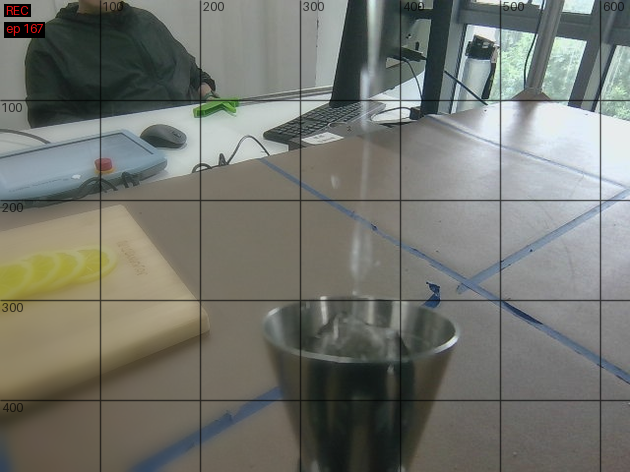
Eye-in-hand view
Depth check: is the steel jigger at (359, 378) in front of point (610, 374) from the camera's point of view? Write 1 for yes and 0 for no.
1
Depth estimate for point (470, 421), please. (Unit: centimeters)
about 31.7 centimeters
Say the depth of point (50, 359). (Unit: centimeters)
about 32.7 centimeters
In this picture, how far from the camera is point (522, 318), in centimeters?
about 41.5 centimeters
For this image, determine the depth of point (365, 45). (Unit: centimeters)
about 84.8 centimeters
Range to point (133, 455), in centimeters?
about 28.5 centimeters
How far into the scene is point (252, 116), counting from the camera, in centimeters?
about 125.7 centimeters
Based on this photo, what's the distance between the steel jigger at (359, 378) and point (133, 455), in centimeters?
about 22.3 centimeters
